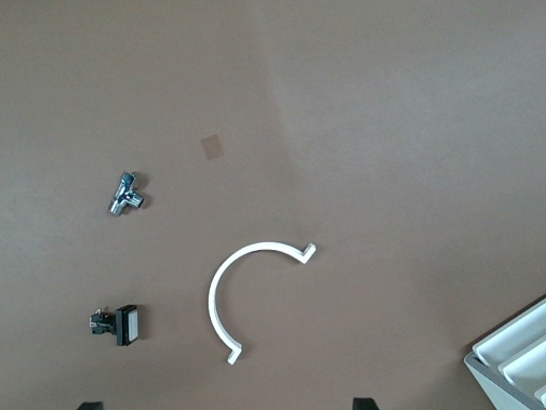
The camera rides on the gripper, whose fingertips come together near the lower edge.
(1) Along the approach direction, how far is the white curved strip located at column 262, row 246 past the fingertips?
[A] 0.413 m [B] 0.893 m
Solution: A
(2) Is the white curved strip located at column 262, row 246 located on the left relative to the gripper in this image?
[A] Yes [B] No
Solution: B
